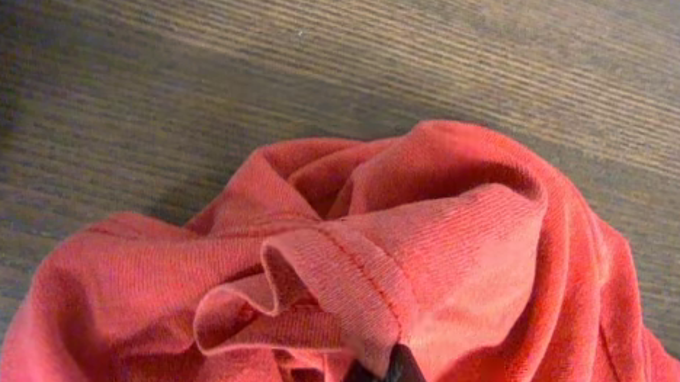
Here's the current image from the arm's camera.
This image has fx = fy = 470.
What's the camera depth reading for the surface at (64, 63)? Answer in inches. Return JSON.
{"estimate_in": 6.2}

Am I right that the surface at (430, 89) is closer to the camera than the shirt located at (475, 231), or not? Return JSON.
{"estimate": false}

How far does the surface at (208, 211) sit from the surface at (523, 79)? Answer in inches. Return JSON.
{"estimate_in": 4.8}

